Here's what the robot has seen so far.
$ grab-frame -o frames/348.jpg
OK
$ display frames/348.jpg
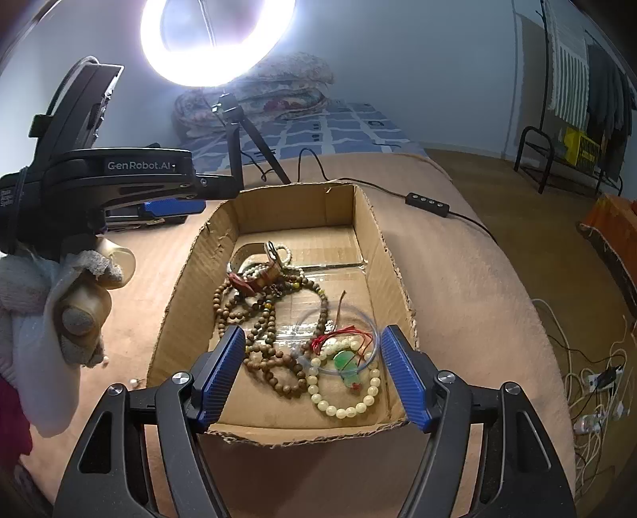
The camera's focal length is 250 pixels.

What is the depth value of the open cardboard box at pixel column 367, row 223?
About 24.6 centimeters
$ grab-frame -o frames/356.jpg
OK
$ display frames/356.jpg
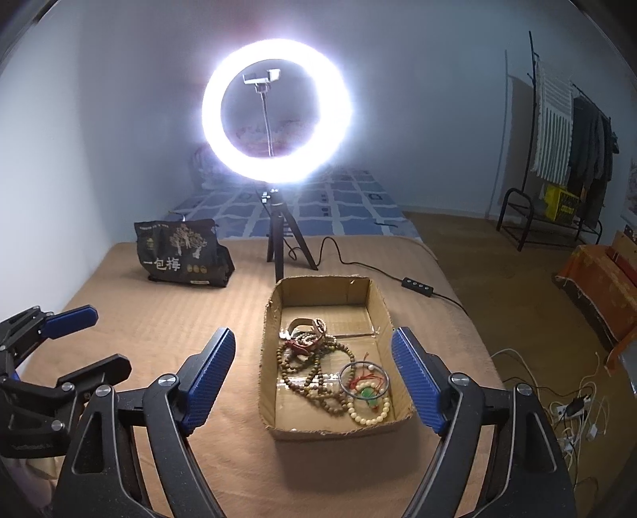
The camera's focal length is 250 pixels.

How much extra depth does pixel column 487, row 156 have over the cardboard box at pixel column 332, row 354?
About 108.1 centimeters
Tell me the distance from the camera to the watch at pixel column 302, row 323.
About 37.9 centimeters
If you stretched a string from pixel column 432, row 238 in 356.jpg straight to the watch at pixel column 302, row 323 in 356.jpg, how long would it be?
About 129.7 centimeters
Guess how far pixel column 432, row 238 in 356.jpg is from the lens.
About 139.7 centimeters
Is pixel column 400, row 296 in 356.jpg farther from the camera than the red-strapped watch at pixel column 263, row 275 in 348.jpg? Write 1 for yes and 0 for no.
1
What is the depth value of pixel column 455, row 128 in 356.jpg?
About 135.3 centimeters
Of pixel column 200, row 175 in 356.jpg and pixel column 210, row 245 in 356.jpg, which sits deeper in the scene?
Pixel column 200, row 175 in 356.jpg
